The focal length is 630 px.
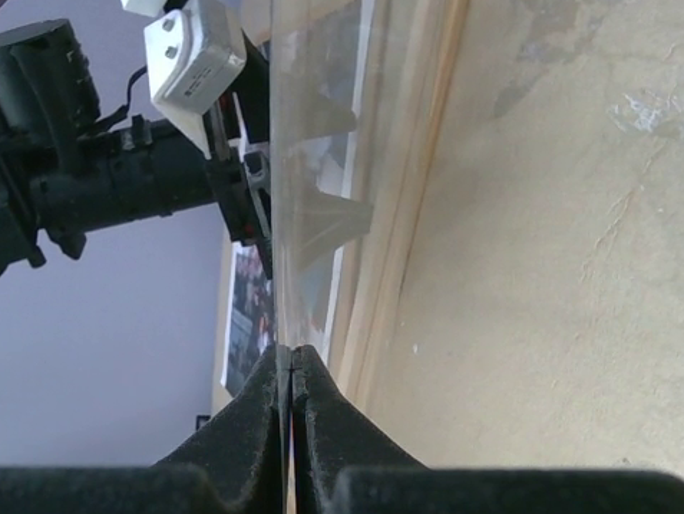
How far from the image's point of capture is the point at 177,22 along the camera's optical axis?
0.296 m

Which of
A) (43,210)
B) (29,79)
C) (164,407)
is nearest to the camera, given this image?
(29,79)

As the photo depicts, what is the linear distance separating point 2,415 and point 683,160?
2.610 feet

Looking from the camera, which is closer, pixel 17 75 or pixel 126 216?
pixel 17 75

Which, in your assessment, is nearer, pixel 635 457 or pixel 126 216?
pixel 635 457

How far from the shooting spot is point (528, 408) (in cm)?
28.9

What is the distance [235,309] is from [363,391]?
1.117 ft

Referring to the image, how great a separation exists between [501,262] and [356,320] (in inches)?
5.08

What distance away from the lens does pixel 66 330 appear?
0.770m

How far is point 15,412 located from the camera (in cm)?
75.7

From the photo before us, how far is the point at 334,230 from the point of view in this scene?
400 mm

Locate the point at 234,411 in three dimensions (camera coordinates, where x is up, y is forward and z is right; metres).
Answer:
(-0.025, 0.098, -0.017)

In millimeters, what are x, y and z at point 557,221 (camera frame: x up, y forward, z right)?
(15, 282, 94)

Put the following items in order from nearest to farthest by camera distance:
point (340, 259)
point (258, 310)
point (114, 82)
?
point (340, 259)
point (258, 310)
point (114, 82)

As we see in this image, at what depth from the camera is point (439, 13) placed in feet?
1.203

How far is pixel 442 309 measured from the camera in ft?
1.169

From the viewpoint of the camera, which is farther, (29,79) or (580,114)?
(29,79)

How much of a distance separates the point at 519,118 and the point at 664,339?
0.127 metres

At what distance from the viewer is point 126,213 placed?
0.372 meters

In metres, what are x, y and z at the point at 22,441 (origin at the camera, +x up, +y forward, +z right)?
(-0.239, 0.765, -0.416)

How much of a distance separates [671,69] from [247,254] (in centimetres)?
52.0

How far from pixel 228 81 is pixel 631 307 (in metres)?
0.203

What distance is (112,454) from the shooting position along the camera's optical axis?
819 mm
